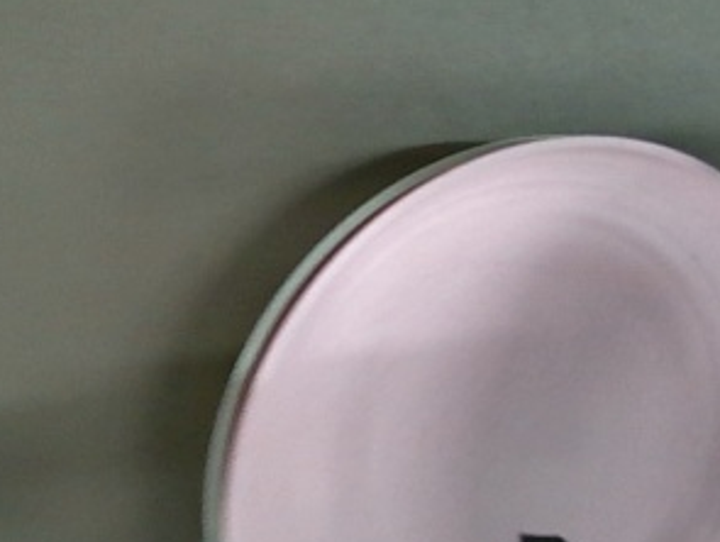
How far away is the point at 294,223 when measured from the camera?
0.27 meters

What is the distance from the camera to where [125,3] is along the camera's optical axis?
9.41 inches

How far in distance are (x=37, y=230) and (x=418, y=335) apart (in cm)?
10.9

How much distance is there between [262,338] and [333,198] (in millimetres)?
48

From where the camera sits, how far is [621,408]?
29.9 centimetres

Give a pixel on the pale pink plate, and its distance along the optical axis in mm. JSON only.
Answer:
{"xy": [540, 448], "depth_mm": 293}

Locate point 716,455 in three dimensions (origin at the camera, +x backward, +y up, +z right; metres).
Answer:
(-0.309, -0.058, 0.113)

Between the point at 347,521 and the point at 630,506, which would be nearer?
the point at 347,521

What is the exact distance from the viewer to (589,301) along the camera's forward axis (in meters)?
0.29

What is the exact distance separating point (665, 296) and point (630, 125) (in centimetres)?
5.3

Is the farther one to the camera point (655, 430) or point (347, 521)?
point (655, 430)

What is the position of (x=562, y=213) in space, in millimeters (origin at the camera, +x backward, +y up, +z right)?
(-276, 17, 58)

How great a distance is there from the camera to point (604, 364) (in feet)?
0.96

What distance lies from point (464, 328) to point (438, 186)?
4.7 centimetres

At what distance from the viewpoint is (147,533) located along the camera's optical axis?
0.889 ft

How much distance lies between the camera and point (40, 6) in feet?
0.76

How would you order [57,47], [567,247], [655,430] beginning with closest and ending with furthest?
[57,47], [567,247], [655,430]

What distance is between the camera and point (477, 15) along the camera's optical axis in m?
0.27
